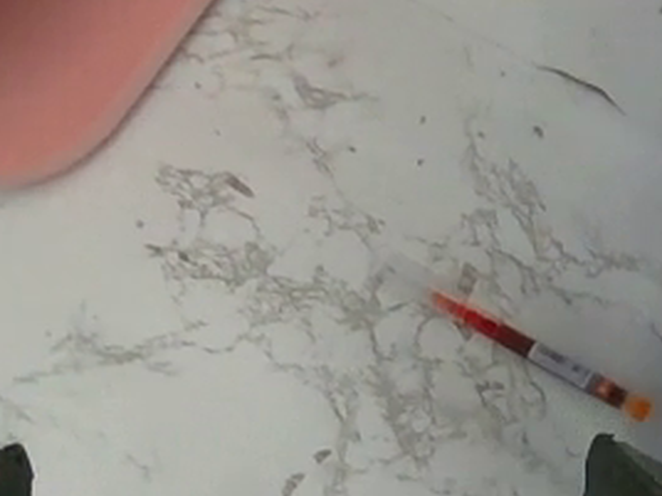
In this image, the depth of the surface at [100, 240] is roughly 0.545 m.
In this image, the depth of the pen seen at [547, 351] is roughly 0.443 m.
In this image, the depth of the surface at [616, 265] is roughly 0.454 m.
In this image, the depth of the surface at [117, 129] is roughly 0.563 m.
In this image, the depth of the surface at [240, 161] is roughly 0.532 m.
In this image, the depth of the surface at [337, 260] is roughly 0.497 m.
